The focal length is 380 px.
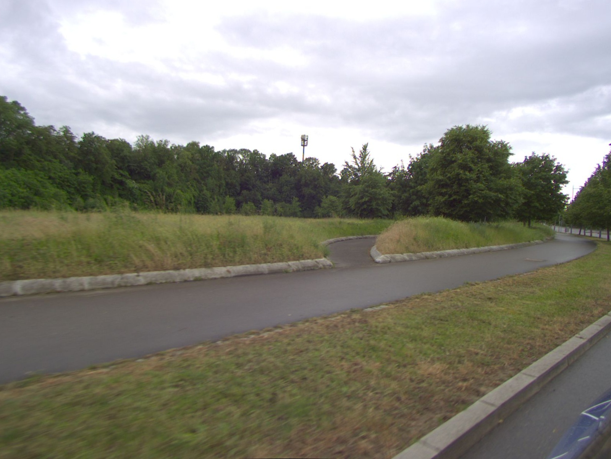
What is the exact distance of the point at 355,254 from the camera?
15.8m

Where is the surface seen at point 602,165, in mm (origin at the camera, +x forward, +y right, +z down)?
(35062, 26576, -5490)

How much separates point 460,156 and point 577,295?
19.8 m

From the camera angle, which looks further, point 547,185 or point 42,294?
point 547,185

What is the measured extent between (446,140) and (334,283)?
2374cm

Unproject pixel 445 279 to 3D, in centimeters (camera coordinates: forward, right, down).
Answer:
(950, 343, 118)

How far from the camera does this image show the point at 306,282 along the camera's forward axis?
8314 mm

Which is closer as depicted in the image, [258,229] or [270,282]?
[270,282]

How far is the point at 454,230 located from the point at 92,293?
1716 cm

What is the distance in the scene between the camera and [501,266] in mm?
12883

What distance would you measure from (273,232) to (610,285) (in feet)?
28.2

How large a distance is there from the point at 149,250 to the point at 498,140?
25.4 metres

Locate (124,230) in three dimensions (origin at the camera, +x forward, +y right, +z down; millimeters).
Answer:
(8571, -4169, 14)

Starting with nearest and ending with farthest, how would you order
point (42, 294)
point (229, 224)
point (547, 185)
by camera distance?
point (42, 294), point (229, 224), point (547, 185)

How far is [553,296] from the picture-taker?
770 cm

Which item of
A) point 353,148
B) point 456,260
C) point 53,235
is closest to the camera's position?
point 53,235

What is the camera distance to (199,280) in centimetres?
796

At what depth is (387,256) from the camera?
1297 cm

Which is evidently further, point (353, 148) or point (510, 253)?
point (353, 148)

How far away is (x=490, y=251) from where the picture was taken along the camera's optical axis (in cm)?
1832

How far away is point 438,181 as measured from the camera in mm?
27205

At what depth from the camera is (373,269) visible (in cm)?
1076

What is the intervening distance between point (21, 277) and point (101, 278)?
1255mm
